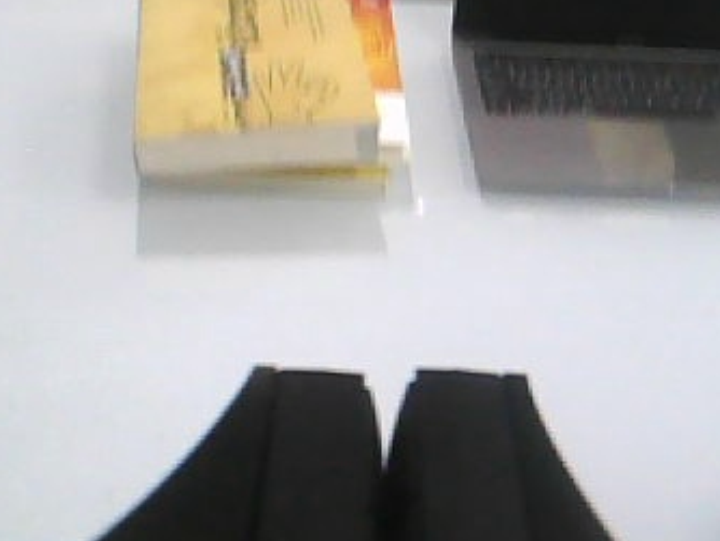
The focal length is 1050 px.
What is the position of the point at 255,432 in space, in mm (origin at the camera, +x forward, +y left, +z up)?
(104, 10, -16)

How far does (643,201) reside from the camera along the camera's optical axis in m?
0.684

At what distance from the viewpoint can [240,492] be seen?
9.3cm

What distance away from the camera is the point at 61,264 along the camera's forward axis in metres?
0.610

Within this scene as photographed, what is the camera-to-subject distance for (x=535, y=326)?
590mm

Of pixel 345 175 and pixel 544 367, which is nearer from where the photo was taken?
pixel 544 367

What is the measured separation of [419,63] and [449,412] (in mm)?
729

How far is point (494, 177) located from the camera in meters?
0.683

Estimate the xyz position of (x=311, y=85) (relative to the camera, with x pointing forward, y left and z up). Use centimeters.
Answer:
(64.9, 3.0, 11.5)

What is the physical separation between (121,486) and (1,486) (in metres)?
0.053

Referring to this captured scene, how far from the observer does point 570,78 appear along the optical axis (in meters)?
0.792

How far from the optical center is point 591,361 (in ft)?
1.877

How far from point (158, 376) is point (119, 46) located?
13.87 inches

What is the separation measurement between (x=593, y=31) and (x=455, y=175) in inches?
8.87

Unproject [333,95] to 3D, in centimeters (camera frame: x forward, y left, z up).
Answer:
(64.0, 1.6, 10.7)

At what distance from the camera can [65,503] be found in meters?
0.486

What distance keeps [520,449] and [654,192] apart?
61.4 centimetres

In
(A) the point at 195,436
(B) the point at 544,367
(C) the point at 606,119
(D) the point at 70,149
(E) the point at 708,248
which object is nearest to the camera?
(A) the point at 195,436

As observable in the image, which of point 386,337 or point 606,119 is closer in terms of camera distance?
point 386,337

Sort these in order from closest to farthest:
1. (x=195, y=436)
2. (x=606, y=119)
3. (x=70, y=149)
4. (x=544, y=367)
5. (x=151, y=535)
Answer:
(x=151, y=535)
(x=195, y=436)
(x=544, y=367)
(x=70, y=149)
(x=606, y=119)

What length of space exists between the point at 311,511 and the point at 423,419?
18mm

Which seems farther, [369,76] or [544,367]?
[369,76]

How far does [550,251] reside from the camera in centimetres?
64.1
